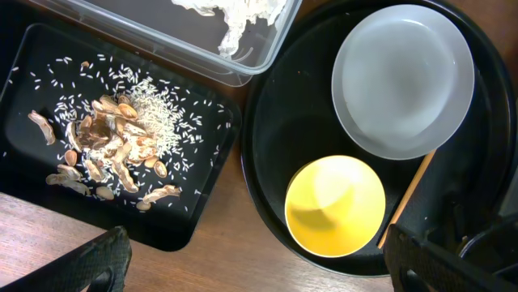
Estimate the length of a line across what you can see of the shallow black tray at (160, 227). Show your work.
Actual size ≈ 19.5 cm
Edge pixels: (71, 215), (137, 56)
Apparent size = √((137 - 71)² + (215 - 56)²) = 172 px
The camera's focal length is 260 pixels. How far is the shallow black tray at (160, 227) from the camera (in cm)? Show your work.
Depth = focal length × actual size / apparent size = 260 × 19.5 / 172 = 29.5 cm
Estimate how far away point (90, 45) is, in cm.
29.4
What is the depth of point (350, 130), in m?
0.328
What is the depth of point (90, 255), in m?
0.073
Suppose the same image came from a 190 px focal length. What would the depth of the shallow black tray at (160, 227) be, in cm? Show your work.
Depth = focal length × actual size / apparent size = 190 × 19.5 / 172 = 21.5 cm
